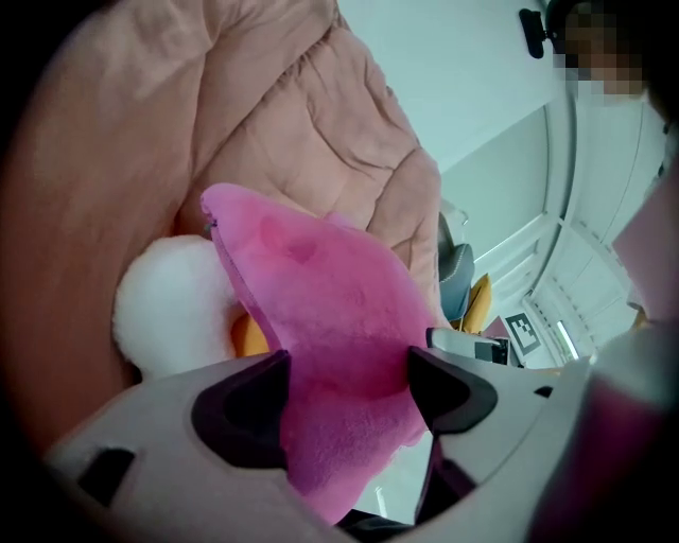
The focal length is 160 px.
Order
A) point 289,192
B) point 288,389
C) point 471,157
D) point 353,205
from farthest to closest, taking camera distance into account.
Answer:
point 471,157 > point 353,205 > point 289,192 > point 288,389

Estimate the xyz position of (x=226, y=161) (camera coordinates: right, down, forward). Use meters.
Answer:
(-0.150, -0.139, 0.151)

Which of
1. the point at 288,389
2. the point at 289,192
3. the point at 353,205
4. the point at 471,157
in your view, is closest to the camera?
the point at 288,389

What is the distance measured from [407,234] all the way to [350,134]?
26.4 centimetres

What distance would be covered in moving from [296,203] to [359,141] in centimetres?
19.3

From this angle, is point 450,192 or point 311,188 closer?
point 311,188

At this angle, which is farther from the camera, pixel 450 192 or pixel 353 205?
pixel 450 192

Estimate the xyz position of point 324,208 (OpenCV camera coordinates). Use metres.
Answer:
(-0.045, -0.132, 0.319)

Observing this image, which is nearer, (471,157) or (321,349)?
(321,349)

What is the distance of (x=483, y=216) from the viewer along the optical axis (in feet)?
3.67

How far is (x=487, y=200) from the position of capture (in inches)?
39.02

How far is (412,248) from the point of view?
1.231 ft

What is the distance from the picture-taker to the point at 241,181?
176 mm

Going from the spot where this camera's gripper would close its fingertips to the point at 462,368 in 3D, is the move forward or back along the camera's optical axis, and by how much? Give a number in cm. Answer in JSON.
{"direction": "back", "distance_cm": 4.1}

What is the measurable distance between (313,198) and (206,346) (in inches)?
11.32

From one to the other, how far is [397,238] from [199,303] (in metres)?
0.39

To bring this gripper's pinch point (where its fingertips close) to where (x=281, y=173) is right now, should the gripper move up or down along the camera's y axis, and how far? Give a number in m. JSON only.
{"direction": "up", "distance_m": 0.212}

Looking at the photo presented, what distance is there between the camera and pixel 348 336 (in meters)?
0.11

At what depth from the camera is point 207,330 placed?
0.09 metres

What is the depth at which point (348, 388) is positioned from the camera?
10.1 cm

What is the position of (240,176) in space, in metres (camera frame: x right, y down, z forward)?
(-0.139, -0.126, 0.172)

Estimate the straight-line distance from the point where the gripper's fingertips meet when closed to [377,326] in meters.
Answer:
0.02

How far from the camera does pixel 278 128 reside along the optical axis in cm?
17.8

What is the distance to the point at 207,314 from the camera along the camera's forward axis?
0.313 feet

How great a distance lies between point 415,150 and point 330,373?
575 mm

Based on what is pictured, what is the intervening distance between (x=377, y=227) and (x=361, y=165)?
0.15 metres

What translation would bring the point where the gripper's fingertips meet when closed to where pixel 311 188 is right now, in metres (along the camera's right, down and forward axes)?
(-0.073, -0.213, 0.172)
